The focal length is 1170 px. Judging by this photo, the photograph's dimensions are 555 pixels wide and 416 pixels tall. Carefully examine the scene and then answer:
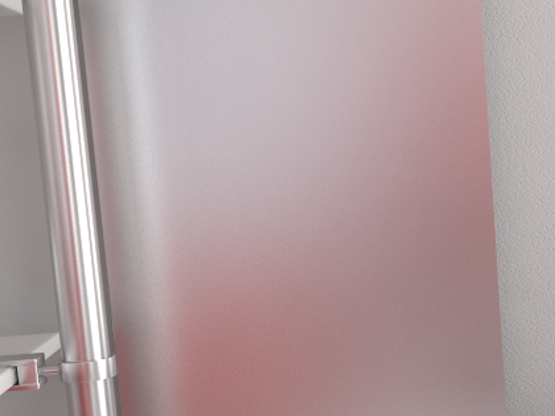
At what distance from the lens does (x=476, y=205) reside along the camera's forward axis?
1.79 metres

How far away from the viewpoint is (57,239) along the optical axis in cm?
154

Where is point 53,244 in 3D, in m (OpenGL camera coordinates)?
(-0.29, -0.05, -1.55)

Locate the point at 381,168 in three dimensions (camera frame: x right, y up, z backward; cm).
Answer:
(16, 6, -179)

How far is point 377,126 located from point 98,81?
42 centimetres

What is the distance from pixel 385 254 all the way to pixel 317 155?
183 mm

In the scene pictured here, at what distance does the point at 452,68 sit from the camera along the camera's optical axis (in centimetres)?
178

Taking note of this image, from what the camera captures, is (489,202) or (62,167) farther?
(489,202)

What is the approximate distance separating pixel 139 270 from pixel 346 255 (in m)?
0.32

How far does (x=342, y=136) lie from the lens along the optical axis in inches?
70.5

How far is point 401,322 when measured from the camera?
1802mm

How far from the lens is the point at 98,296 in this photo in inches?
61.2

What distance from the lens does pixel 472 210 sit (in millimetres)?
1789

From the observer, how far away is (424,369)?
180 centimetres

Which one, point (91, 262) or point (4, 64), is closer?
point (91, 262)

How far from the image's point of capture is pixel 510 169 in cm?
185

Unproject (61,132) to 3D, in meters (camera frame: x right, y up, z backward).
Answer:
(-0.27, 0.09, -1.53)

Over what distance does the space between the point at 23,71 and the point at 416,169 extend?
24.8 inches

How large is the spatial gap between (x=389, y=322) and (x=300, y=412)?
20 centimetres

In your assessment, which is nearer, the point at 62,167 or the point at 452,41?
the point at 62,167

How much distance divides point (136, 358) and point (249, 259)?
0.23 m
